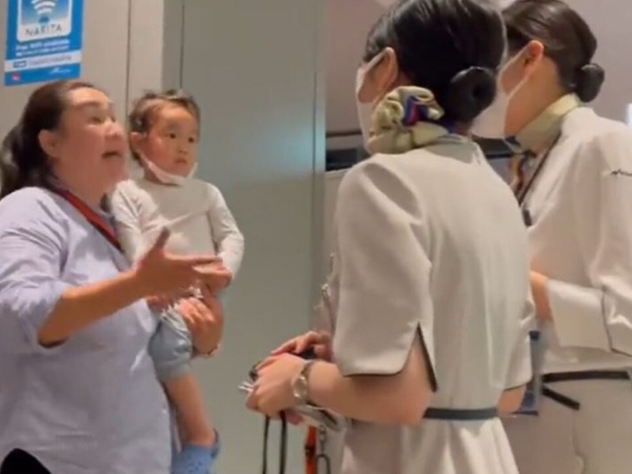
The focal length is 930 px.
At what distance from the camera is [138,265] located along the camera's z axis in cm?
151

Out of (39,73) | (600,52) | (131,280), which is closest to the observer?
(131,280)

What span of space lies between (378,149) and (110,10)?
165cm

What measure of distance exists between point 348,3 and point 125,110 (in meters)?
3.11

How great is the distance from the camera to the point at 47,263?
5.24 ft

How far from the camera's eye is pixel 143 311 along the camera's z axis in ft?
5.68

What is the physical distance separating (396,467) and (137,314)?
28.0 inches

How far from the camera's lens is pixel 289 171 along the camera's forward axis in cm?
326

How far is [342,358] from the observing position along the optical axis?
1.12 m

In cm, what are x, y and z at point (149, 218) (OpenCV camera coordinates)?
(-42, -5, 235)

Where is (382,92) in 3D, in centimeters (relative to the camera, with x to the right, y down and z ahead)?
(9, -20, 126)

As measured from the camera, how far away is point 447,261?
1.16 m

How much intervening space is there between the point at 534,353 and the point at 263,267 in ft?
4.98

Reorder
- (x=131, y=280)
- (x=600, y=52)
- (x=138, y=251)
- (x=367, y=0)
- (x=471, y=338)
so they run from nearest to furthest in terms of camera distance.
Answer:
1. (x=471, y=338)
2. (x=131, y=280)
3. (x=138, y=251)
4. (x=367, y=0)
5. (x=600, y=52)

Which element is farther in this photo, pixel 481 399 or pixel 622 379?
pixel 622 379

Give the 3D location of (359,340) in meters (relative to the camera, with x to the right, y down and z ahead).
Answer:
(0.05, 0.12, 1.11)

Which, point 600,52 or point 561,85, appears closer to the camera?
point 561,85

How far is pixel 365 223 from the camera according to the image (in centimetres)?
114

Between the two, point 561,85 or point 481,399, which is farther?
point 561,85

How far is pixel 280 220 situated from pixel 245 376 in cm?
56

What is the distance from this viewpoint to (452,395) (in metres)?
1.17

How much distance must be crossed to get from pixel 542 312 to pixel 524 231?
1.12ft

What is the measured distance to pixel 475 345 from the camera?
118cm
